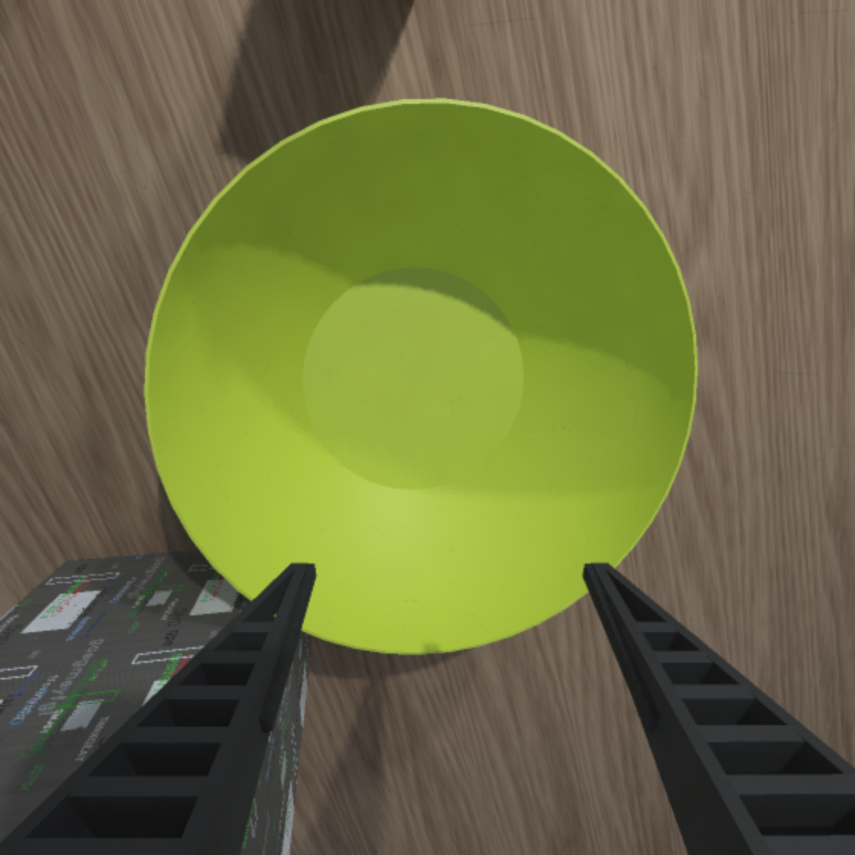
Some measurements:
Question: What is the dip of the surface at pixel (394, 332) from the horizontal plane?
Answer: 0°

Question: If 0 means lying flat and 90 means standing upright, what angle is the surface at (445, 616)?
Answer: 73°

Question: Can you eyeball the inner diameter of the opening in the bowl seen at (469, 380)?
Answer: 21.9 cm

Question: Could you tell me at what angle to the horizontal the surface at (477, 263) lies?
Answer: 48°

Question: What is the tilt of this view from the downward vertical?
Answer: 17°

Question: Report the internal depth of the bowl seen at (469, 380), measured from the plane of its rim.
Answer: 8.3 cm

